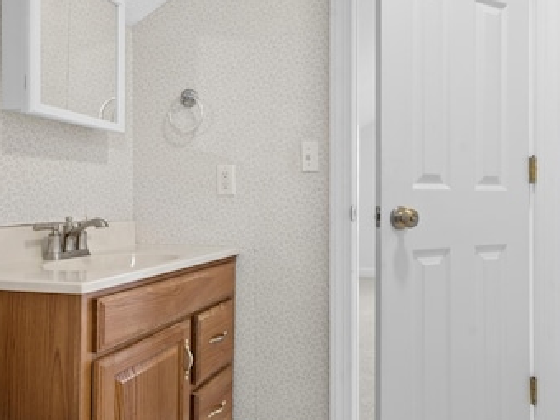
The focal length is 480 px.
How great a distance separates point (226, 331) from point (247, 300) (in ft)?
0.48

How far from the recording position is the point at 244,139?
191 cm

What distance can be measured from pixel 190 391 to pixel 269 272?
516 mm

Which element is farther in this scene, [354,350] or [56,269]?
[354,350]

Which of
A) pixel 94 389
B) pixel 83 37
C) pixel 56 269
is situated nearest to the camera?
pixel 94 389

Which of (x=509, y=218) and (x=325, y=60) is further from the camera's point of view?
(x=325, y=60)

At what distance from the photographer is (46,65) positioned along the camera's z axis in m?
1.54

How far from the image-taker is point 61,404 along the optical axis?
1113 mm

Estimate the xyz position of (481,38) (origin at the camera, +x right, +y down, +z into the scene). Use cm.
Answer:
(63, -54, 146)

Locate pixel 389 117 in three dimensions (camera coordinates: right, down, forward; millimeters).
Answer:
(305, -254, 1313)

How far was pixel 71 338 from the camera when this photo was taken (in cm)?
110

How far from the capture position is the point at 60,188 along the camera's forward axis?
1.70 m

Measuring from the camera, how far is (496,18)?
4.88 ft

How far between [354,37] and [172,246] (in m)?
1.08

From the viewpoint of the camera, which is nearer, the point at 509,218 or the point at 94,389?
the point at 94,389

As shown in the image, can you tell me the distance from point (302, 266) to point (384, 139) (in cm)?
70

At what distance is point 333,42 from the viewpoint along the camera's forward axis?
1.75m

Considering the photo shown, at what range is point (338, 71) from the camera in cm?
175

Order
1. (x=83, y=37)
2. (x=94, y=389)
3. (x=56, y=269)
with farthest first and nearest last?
(x=83, y=37)
(x=56, y=269)
(x=94, y=389)

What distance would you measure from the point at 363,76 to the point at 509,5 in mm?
2219

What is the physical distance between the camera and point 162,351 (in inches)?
55.2

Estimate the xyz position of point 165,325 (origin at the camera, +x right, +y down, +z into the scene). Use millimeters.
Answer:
(-321, 331, 1420)

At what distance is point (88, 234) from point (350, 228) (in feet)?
3.05
